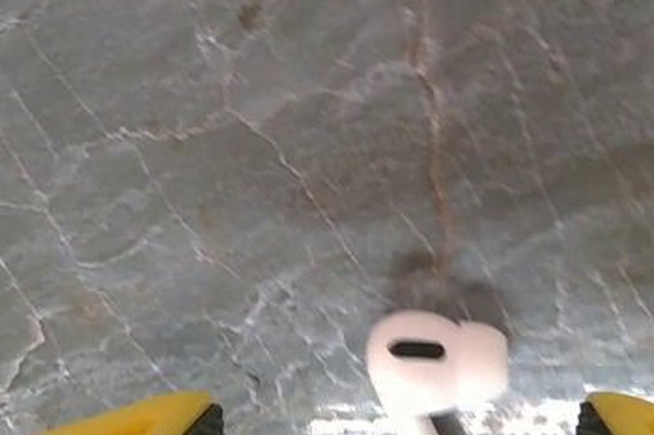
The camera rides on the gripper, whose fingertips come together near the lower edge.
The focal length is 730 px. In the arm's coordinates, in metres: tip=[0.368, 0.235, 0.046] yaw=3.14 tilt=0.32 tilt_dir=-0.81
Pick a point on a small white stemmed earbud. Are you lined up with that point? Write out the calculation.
Small white stemmed earbud: pixel (432, 363)
Spot straight below the gripper: (421, 368)
Gap right in the image ≈ 0.002 m
Gap up in the image ≈ 0.001 m
Image right, in the arm's axes = (cos(yaw), sin(yaw)) = (cos(3.14), sin(3.14)) = (-1.000, 0.002)
Image up, in the arm's axes = (-sin(yaw), cos(yaw)) = (-0.002, -1.000)
Move = gap right × image right + gap up × image up = 0.002 × (-1.000, 0.002) + 0.001 × (-0.002, -1.000) = (-0.002, -0.001) m
Goal = tip + move = (0.368, 0.235) + (-0.002, -0.001) = (0.366, 0.234) m
Distance to move = √((-0.002)² + (-0.001)²) = 0.002 m
Lined up (within 0.02 m)? 0.002 < 0.02, so yes
